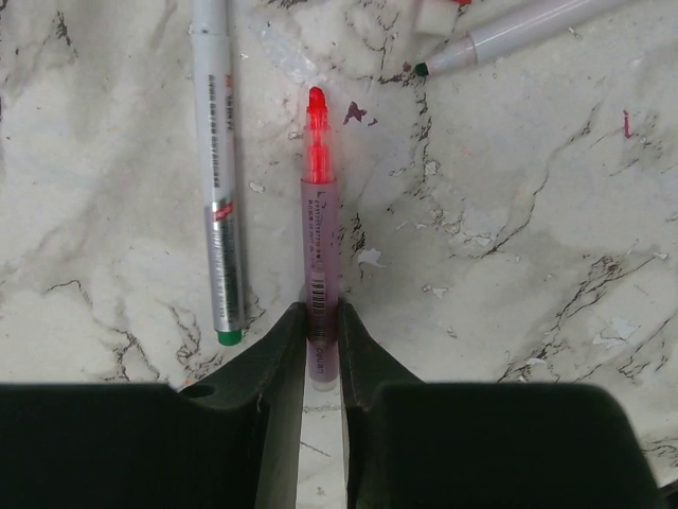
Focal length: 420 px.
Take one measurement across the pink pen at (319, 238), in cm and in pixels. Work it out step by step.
Real span ≈ 1.1 cm
Opposite edges: (303, 239), (337, 238)
Span in the image = sqrt((337 - 303)^2 + (239 - 238)^2) = 34 px
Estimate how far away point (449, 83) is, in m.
0.12
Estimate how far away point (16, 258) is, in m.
0.15
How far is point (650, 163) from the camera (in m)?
0.12
